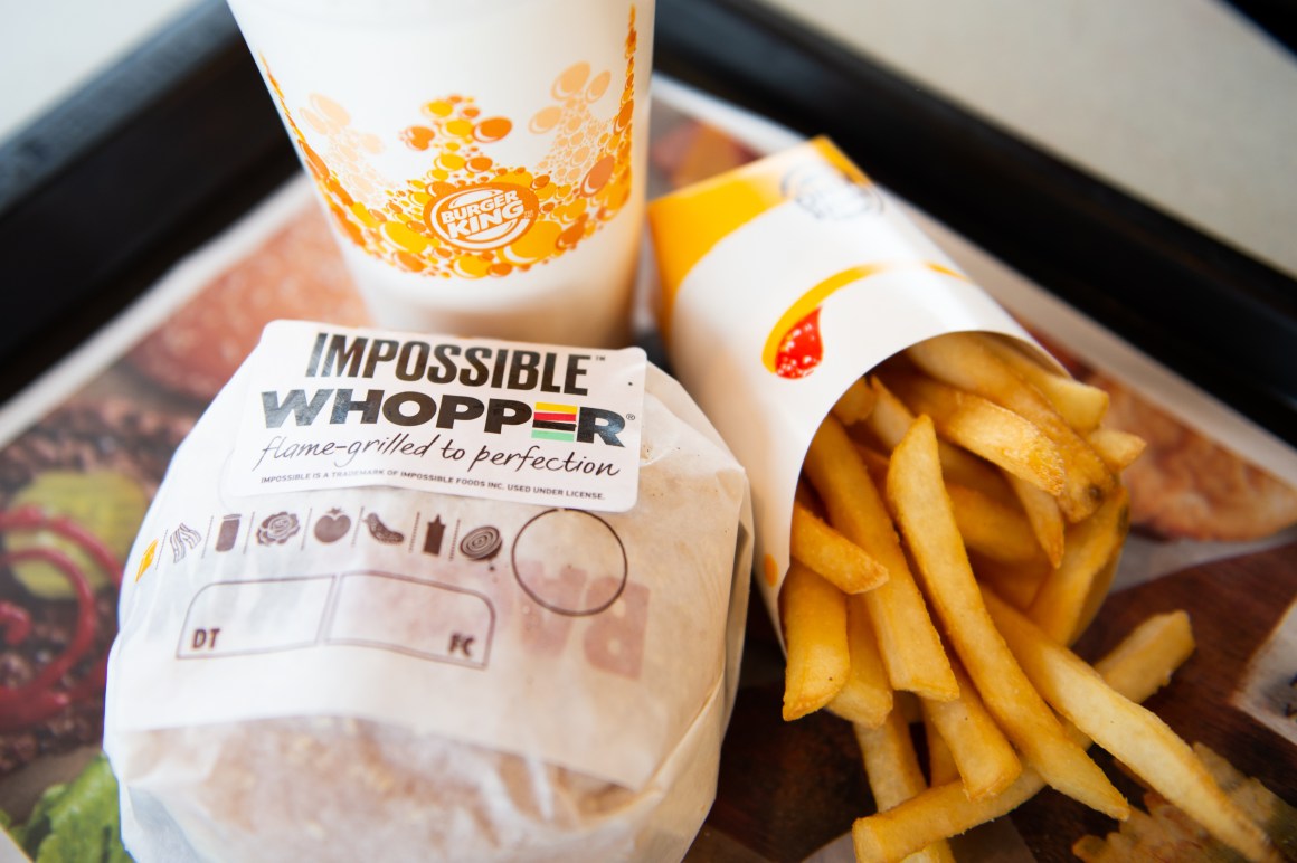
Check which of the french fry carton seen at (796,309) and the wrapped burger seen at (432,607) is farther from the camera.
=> french fry carton
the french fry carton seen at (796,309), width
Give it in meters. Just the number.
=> 0.083
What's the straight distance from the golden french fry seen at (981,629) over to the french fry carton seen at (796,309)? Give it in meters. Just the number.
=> 0.078
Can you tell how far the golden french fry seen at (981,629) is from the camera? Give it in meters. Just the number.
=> 0.227
